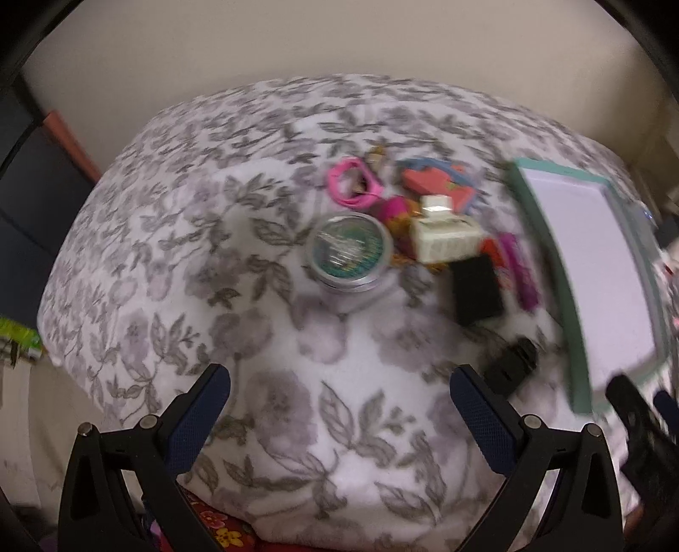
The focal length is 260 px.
Looking through the camera, the floral blanket at (x=170, y=263) is about 264 mm away.
Between the round tin at (x=349, y=255) and pixel (x=321, y=139), the one that comes first in depth is the round tin at (x=349, y=255).
The distance between the camera and pixel (x=506, y=309) comes out to 202 mm.
